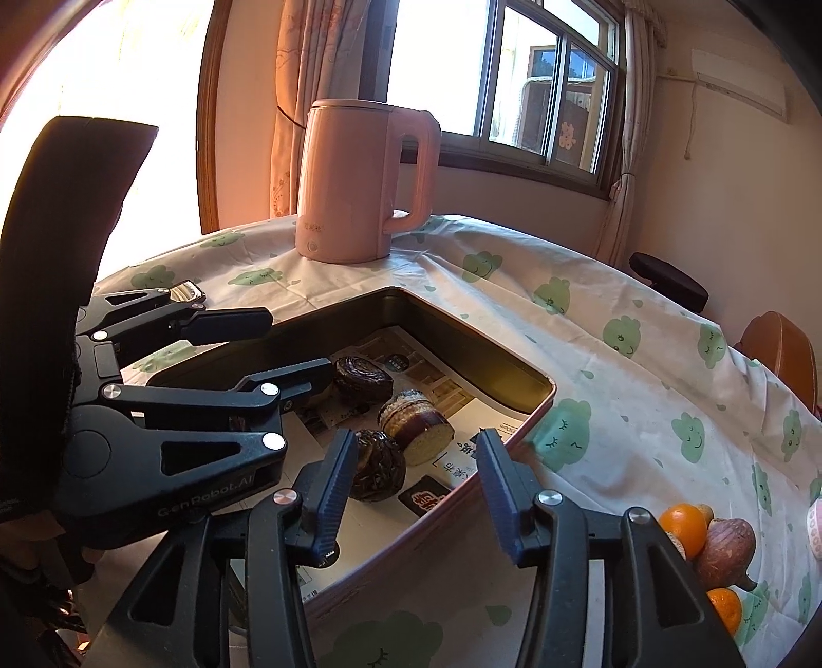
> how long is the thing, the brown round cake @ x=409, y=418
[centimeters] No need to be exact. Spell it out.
four centimetres
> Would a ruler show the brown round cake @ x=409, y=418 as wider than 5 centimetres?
nope
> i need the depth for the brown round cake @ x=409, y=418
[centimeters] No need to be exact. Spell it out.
sixteen centimetres
